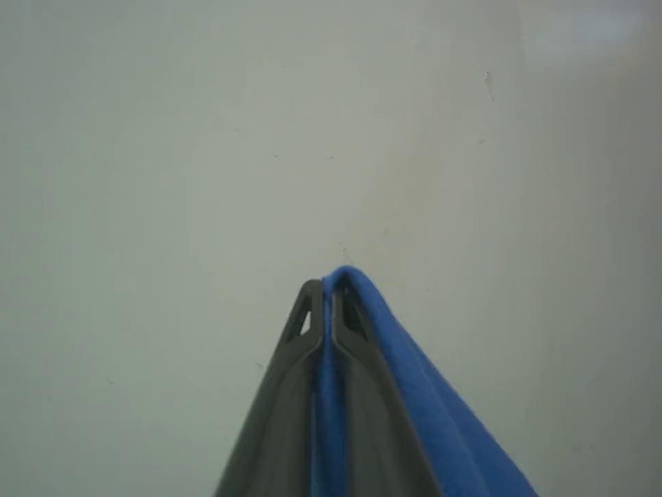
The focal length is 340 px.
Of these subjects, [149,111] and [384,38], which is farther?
[384,38]

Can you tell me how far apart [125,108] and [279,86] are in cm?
17.3

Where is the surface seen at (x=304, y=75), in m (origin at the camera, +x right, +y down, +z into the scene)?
(-0.033, -0.216, 0.423)

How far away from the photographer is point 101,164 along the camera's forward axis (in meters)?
0.364

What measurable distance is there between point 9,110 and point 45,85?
0.043 metres

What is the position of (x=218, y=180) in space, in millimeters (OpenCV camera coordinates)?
(-129, -78, 396)

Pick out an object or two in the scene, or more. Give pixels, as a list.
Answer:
- garment (422, 401)

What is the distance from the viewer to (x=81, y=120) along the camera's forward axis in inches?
14.00

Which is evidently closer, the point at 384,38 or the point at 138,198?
the point at 138,198

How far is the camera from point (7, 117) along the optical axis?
1.110 feet

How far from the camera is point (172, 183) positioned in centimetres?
38.4

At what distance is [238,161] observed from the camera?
40.0 cm

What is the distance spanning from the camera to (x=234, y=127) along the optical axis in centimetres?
39.6

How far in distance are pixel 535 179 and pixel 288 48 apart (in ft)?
1.226

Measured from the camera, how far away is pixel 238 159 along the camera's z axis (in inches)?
15.73

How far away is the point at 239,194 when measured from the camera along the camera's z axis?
15.88 inches

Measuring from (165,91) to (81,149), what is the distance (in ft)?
0.352
